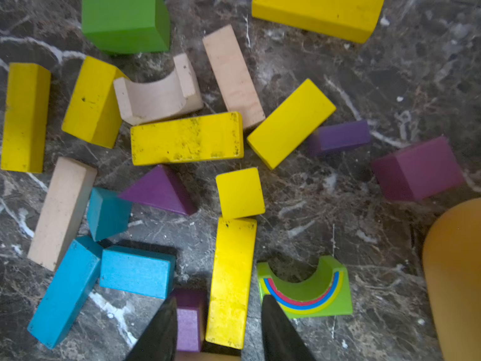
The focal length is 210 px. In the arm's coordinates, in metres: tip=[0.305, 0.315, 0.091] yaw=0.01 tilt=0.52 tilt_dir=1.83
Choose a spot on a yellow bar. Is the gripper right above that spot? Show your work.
Yellow bar: at (231, 280)
Where the gripper would land: (232, 261)
Gap right in the image ~ -0.001 m
Gap up in the image ~ -0.013 m
Image right, in the arm's axes = (cos(yaw), sin(yaw)) = (cos(0.01), sin(0.01)) = (1.000, 0.010)
Image up, in the arm's axes = (-sin(yaw), cos(yaw)) = (-0.010, 1.000)
Move = gap right * image right + gap up * image up = -0.001 * (1.000, 0.010) + (-0.013) * (-0.010, 1.000) = (-0.001, -0.013) m
New position = tip + move = (0.305, 0.315) + (-0.001, -0.013) = (0.304, 0.302) m
Length of the move = sqrt((-0.001)**2 + (-0.013)**2) = 0.013 m
Lined up (within 0.02 m)? 0.013 < 0.02, so yes
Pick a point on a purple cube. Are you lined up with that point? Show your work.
Purple cube: at (190, 318)
Where the gripper would land: (232, 261)
Gap right in the image ~ -0.029 m
Gap up in the image ~ -0.035 m
Image right, in the arm's axes = (cos(yaw), sin(yaw)) = (cos(0.01), sin(0.01)) = (1.000, 0.010)
Image up, in the arm's axes = (-sin(yaw), cos(yaw)) = (-0.010, 1.000)
Move = gap right * image right + gap up * image up = -0.029 * (1.000, 0.010) + (-0.035) * (-0.010, 1.000) = (-0.029, -0.035) m
New position = tip + move = (0.305, 0.315) + (-0.029, -0.035) = (0.276, 0.280) m
Length of the move = sqrt((-0.029)**2 + (-0.035)**2) = 0.045 m
Lined up (within 0.02 m)? 0.045 >= 0.02, so no
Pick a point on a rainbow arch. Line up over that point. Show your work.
Rainbow arch: at (306, 293)
Where the gripper would land: (232, 261)
Gap right in the image ~ 0.053 m
Gap up in the image ~ -0.017 m
Image right, in the arm's axes = (cos(yaw), sin(yaw)) = (cos(0.01), sin(0.01)) = (1.000, 0.010)
Image up, in the arm's axes = (-sin(yaw), cos(yaw)) = (-0.010, 1.000)
Move = gap right * image right + gap up * image up = 0.053 * (1.000, 0.010) + (-0.017) * (-0.010, 1.000) = (0.053, -0.016) m
New position = tip + move = (0.305, 0.315) + (0.053, -0.016) = (0.358, 0.299) m
Length of the move = sqrt(0.053**2 + (-0.016)**2) = 0.055 m
Lined up before the move (within 0.02 m)? 0.055 >= 0.02, so no
